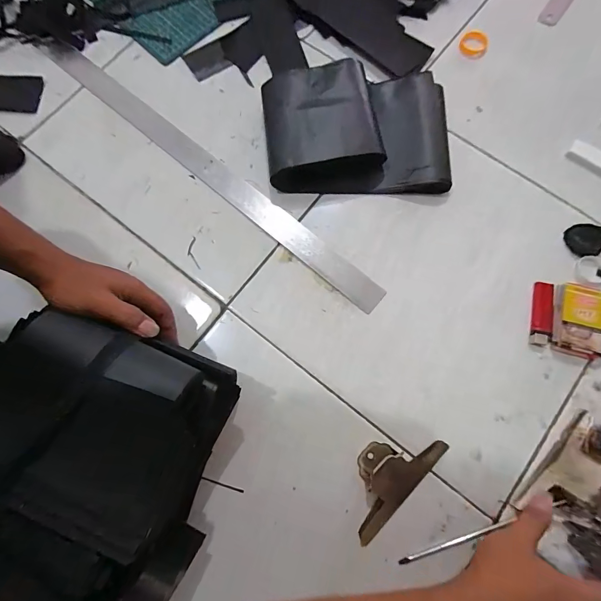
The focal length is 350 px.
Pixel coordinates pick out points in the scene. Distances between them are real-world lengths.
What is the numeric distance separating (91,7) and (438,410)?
2.571 ft

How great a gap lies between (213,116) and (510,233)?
0.460 m

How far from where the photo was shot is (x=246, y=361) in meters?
0.439

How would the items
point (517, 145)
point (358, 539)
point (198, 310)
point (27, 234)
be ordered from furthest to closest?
point (517, 145) > point (198, 310) > point (358, 539) > point (27, 234)

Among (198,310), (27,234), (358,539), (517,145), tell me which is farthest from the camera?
(517,145)

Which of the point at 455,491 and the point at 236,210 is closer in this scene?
the point at 455,491

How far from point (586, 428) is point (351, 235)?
360mm

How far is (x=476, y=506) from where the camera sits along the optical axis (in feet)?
1.304

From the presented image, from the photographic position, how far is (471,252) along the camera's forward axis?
0.467 m

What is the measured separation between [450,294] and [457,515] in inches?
10.08

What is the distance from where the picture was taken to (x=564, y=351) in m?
0.434

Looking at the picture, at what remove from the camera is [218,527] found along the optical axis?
1.279ft

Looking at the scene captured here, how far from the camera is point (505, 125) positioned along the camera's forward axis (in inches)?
20.26

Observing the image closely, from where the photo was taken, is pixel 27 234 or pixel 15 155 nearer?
pixel 27 234

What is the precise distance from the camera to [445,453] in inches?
16.09

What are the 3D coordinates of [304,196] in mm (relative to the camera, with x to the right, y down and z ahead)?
(6, -145, 492)

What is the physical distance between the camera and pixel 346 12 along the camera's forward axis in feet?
1.816

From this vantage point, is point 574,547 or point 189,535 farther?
point 574,547

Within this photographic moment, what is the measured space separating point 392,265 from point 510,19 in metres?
0.464

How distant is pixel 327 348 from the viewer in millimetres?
446

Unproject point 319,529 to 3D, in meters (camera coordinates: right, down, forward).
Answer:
(0.021, 0.254, 0.389)

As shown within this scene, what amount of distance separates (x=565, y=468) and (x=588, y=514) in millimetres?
57

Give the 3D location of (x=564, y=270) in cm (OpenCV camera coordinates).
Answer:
(34.4, -3.8, 45.7)
